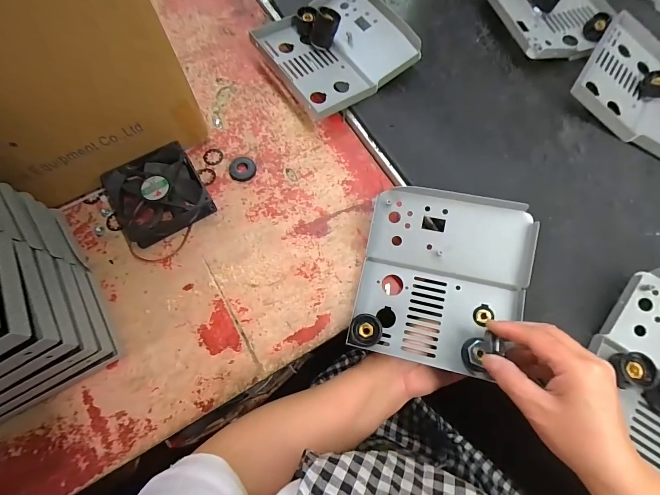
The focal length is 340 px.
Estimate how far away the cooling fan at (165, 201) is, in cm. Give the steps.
Edge pixels: (114, 215), (198, 174)
Actual size ≈ 10.2 cm
Apparent size = √((198 - 114)² + (215 - 174)²) = 93 px
Distance = focal length × actual size / apparent size = 340 × 10.2 / 93 = 37.3 cm
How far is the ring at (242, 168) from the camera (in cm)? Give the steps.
Edge pixels: (228, 169), (256, 169)
Actual size ≈ 3.3 cm
Apparent size = 256 - 228 = 28 px
Distance = focal length × actual size / apparent size = 340 × 3.3 / 28 = 40.1 cm
